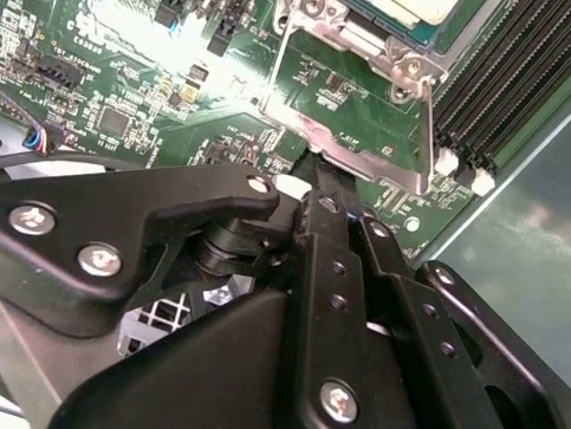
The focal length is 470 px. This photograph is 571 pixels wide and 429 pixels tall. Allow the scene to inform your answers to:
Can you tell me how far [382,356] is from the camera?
86 mm

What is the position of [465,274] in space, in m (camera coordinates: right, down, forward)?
(0.081, 0.027, 0.211)

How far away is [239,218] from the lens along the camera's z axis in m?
0.11

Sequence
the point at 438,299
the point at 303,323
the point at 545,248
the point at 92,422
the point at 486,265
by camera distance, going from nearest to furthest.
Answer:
the point at 92,422
the point at 303,323
the point at 438,299
the point at 545,248
the point at 486,265

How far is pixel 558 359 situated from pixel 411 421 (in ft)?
0.35

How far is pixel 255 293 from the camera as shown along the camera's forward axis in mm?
87

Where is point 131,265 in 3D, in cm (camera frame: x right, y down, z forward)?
(-2.3, 0.8, 7.2)

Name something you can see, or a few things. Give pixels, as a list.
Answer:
- cpu cover (371, 160)

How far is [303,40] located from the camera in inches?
7.16

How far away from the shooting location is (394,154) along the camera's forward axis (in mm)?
211

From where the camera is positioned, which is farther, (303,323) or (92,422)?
(303,323)

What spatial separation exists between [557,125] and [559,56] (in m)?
0.03

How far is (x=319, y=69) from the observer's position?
0.19 metres

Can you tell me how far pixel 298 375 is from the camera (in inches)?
2.55

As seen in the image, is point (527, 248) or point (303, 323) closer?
point (303, 323)

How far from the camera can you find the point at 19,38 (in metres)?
0.18

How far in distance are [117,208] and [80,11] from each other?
13.2 centimetres
